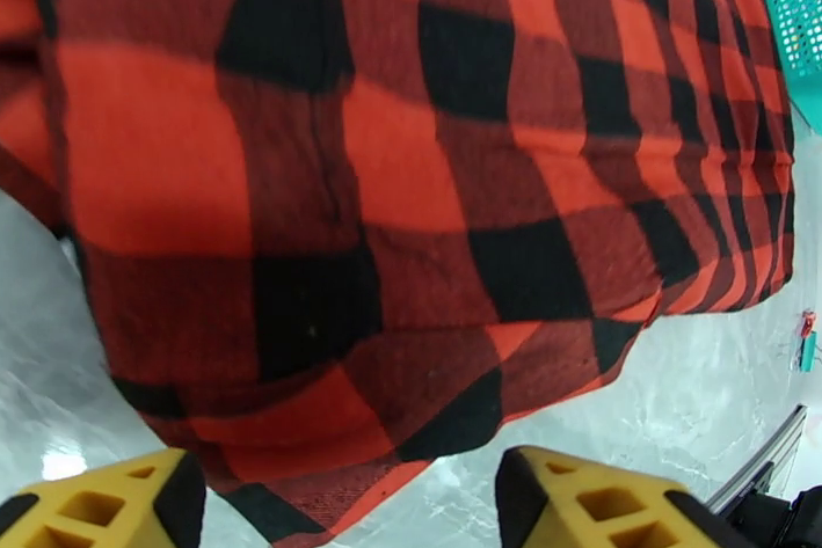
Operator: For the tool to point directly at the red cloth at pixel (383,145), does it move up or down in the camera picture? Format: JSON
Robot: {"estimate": "up"}
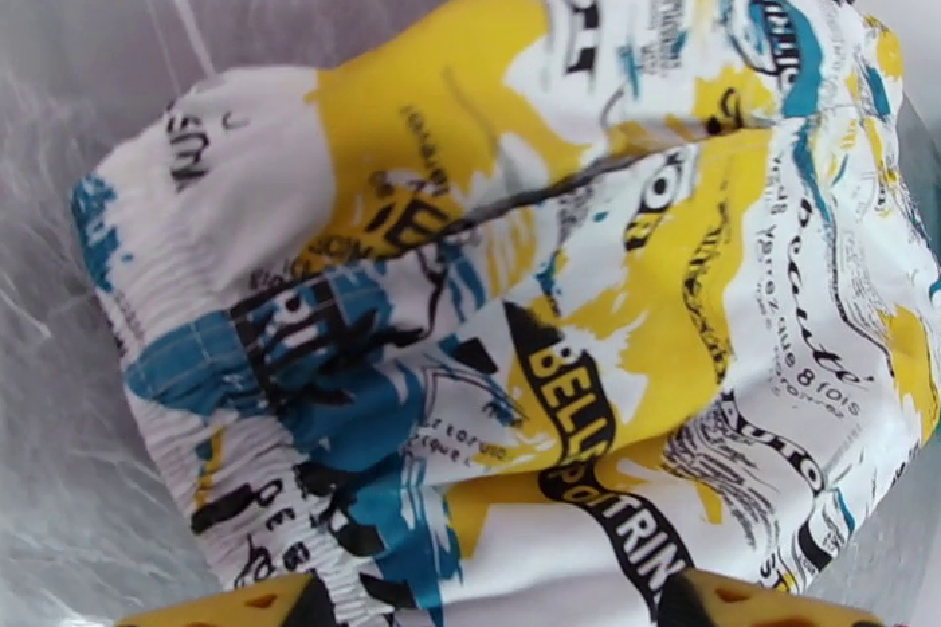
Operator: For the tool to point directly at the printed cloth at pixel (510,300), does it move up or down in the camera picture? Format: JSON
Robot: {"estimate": "up"}
